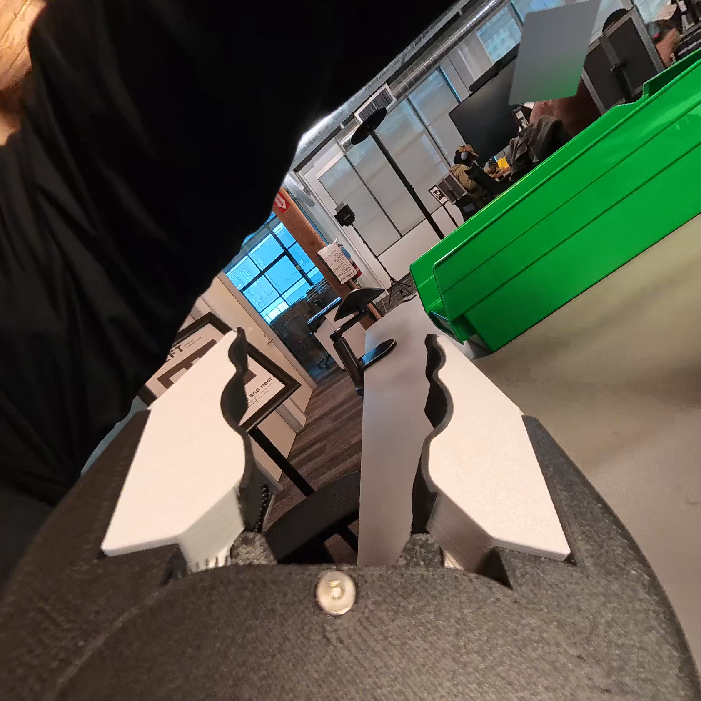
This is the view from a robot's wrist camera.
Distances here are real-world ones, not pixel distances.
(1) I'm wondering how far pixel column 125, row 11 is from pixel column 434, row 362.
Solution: 179mm
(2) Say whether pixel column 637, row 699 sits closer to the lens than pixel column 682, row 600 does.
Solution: yes
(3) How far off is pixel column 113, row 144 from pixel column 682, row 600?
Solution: 290mm
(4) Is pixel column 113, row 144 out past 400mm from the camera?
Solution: no
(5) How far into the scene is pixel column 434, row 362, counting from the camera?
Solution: 122mm
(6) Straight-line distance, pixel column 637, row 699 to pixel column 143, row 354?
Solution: 307mm
